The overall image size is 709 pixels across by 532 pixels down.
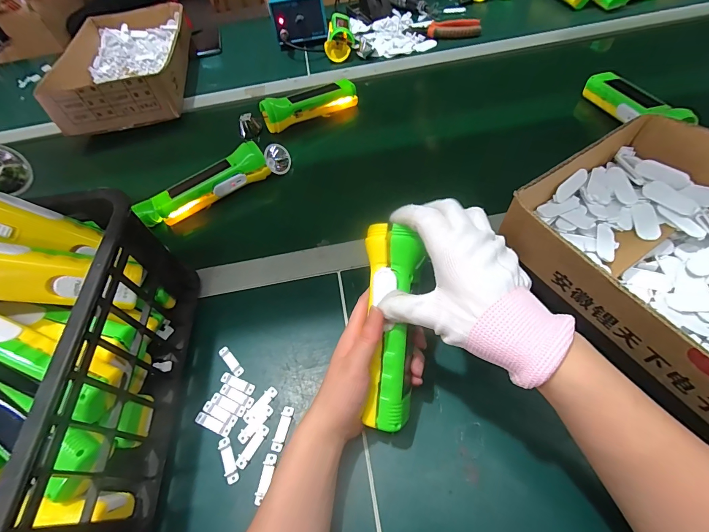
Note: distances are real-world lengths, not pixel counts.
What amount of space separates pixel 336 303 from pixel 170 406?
0.188m

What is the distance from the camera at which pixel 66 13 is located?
1865mm

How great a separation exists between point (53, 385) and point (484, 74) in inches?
45.52

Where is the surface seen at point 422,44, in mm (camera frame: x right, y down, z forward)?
(142, -462, 705)

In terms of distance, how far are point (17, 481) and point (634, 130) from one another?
58.4 centimetres

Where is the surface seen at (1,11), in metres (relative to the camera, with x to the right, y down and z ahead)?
(-1.729, -1.247, 1.654)

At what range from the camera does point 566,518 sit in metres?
0.249

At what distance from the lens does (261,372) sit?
1.114 ft

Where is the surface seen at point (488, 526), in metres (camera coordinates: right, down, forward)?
(0.100, 0.195, 0.253)

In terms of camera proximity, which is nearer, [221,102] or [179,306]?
[179,306]

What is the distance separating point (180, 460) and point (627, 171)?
1.757 ft

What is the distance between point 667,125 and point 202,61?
35.04 inches

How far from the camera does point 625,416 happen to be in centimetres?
18.0

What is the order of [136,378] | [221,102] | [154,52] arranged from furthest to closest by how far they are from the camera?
[154,52] > [221,102] > [136,378]

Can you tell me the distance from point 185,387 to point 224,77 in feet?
2.310

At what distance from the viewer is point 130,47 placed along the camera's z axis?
0.812 meters

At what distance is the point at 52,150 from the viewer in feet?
1.945

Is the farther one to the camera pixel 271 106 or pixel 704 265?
pixel 271 106

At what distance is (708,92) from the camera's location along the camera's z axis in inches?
28.87

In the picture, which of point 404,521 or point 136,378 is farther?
point 136,378

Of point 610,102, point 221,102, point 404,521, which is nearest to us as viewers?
point 404,521

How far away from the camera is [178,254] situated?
20.29 inches

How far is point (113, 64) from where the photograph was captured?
785 mm
